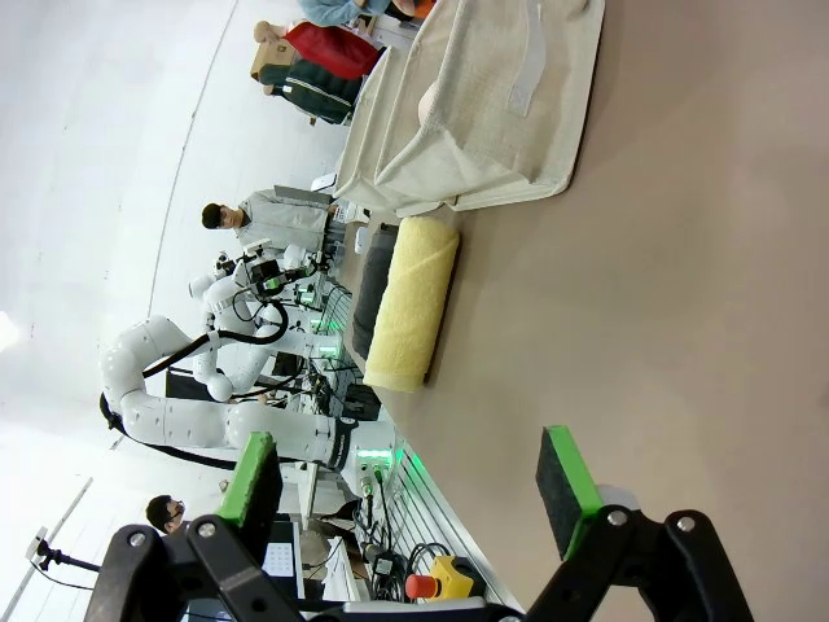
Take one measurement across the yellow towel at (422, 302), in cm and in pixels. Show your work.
True span ≈ 7.6 cm
Edge pixels: (384, 292), (445, 308)
Span in pixels = √((445 − 384)² + (308 − 292)²) = 63 px
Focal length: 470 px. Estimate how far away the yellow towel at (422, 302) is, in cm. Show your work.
Depth = focal length × true span ÷ span in pixels = 470 × 7.6 ÷ 63 = 56.7 cm
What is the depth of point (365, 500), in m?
1.165
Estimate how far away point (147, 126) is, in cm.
377.2
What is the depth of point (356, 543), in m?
1.256
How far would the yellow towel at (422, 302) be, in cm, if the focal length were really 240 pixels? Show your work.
Depth = focal length × true span ÷ span in pixels = 240 × 7.6 ÷ 63 = 29.0 cm
